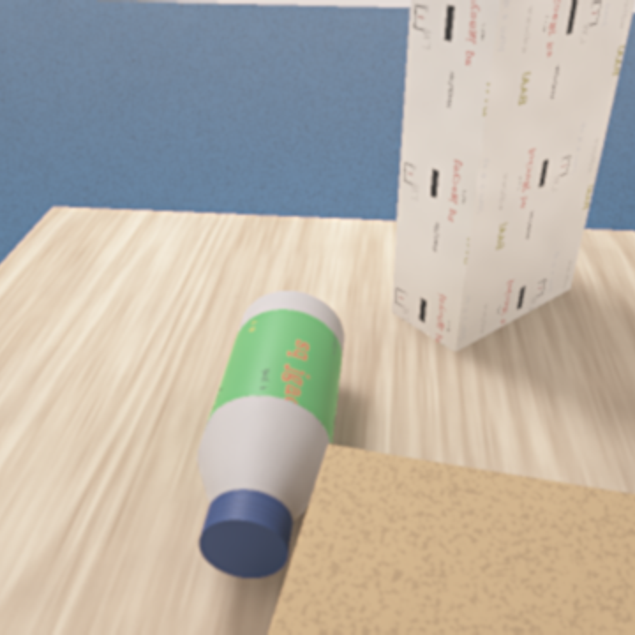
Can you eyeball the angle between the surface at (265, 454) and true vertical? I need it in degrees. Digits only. 62
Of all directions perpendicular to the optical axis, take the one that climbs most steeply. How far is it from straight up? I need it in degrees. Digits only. 34
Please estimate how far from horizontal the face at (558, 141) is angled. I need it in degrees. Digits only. 90
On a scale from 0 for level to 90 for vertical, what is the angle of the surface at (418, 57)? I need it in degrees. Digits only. 90
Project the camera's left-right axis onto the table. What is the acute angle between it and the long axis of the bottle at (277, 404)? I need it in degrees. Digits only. 84
